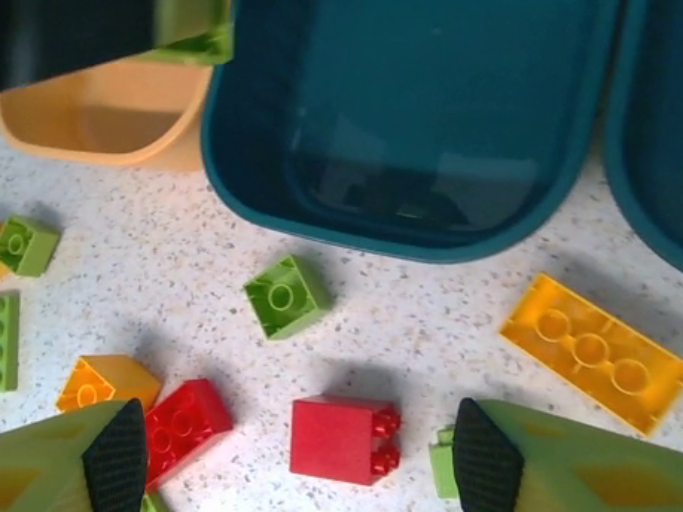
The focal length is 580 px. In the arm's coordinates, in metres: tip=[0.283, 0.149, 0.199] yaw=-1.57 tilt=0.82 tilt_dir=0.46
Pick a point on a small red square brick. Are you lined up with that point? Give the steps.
Small red square brick: at (341, 435)
Where the gripper would land if it went straight down: (484, 383)
Error right in the picture ≈ -0.057 m
Error up in the picture ≈ -0.020 m
Picture right, in the arm's axes = (cos(yaw), sin(yaw)) = (cos(-1.57), sin(-1.57)) = (0.001, -1.000)
Picture up, in the arm's axes = (-sin(yaw), cos(yaw)) = (1.000, 0.001)
Move = error right × picture right + error up × picture up = -0.057 × (0.001, -1.000) + (-0.020) × (1.000, 0.001) = (-0.020, 0.057) m
New position = tip + move = (0.283, 0.149) + (-0.020, 0.057) = (0.263, 0.206) m
Length of the move = √((-0.020)² + 0.057²) = 0.060 m
Lined up (within 0.02 m)? 0.060 ≥ 0.02, so no
